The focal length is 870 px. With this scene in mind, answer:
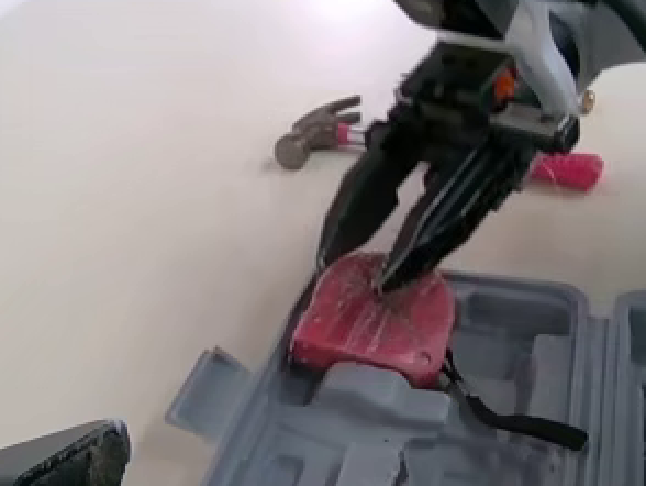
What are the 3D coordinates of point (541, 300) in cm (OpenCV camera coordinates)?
(8.9, 2.4, 34.9)

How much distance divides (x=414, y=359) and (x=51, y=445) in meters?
0.247

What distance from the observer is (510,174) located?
1.130 feet

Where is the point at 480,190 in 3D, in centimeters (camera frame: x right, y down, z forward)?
(6.1, -2.0, 33.7)

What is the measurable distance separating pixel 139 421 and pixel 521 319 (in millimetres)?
156

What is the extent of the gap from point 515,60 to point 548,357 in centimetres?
10.9

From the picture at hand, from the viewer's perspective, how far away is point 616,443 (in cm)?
27.8

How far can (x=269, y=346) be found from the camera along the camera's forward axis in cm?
33.4

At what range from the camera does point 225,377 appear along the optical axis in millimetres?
319

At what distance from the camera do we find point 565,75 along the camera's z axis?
33.4cm

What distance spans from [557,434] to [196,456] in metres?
0.128

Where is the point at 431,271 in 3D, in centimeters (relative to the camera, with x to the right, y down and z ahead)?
(4.5, 1.2, 35.7)

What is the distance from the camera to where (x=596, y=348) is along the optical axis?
320 mm

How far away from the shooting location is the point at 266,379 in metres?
0.324

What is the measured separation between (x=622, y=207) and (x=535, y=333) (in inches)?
5.00

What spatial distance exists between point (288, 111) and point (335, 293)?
0.753 ft

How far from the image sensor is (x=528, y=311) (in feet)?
1.142

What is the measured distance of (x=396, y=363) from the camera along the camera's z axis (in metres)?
0.324
